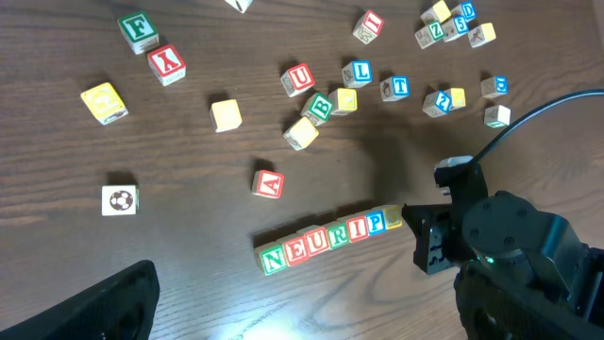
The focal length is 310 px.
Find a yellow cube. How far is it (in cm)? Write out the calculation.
Location: (104, 102)
Endpoints: (92, 112), (117, 95)
Apparent size = √((117 - 92)² + (112 - 95)²) = 30 px
Physical size ≈ 3.0 cm
Depth = focal length · physical size / apparent size = 310 · 3.0 / 30 = 31.0 cm
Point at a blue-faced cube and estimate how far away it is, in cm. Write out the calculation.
Location: (394, 88)
Endpoints: (380, 90), (410, 86)
Apparent size = √((410 - 380)² + (90 - 86)²) = 30 px
Physical size ≈ 4.5 cm
Depth = focal length · physical size / apparent size = 310 · 4.5 / 30 = 46.5 cm
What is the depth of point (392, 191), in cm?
48.2
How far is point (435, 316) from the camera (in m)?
0.50
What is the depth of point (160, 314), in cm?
34.9
